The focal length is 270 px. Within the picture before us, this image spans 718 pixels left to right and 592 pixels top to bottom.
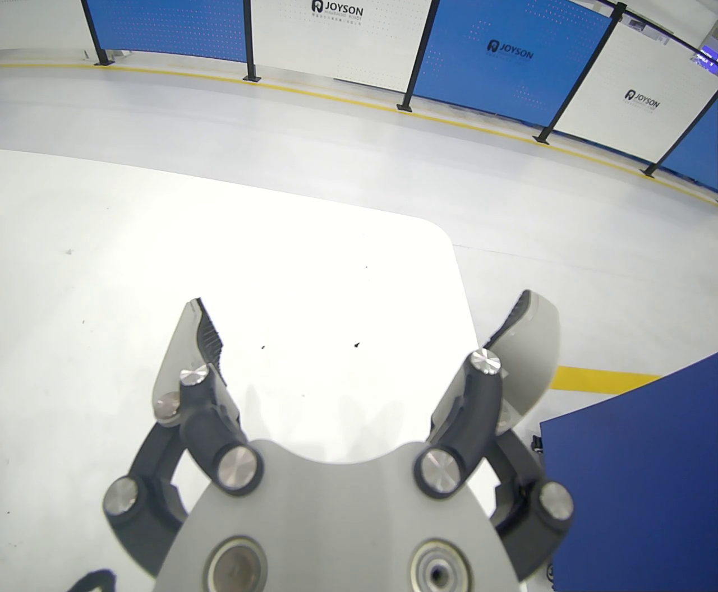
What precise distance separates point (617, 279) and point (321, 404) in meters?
1.995

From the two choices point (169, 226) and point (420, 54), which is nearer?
point (169, 226)

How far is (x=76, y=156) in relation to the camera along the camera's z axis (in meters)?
1.292

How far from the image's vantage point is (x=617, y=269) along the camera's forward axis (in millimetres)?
1522

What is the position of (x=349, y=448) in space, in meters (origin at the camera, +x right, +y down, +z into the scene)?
(-0.003, 0.133, 0.216)

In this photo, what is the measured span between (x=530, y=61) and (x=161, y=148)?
9.343 ft

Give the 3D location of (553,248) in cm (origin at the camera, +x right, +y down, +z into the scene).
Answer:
(117.7, -21.7, 152.0)

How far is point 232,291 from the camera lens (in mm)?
292

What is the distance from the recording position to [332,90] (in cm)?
237.1

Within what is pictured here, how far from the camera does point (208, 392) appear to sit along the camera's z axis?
3.19 inches

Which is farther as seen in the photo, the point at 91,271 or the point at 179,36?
the point at 179,36

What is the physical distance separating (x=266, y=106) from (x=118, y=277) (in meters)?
2.187

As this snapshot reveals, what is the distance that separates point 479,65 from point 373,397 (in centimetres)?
288.6

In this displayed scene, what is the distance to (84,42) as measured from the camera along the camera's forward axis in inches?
77.37

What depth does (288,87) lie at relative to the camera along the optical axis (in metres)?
2.266

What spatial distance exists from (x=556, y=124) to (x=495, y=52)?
95.9 centimetres

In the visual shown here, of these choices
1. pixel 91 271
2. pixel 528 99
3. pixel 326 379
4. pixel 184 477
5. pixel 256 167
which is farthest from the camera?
pixel 528 99

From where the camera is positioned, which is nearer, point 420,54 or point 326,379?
point 326,379

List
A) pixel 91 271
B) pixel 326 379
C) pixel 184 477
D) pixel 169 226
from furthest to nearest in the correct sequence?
pixel 169 226 → pixel 91 271 → pixel 326 379 → pixel 184 477

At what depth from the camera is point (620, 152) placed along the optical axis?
105.42 inches

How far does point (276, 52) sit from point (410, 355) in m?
2.805

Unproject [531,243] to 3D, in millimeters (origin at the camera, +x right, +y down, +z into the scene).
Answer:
(1036, -247, 1514)

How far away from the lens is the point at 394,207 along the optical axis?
147.5 cm
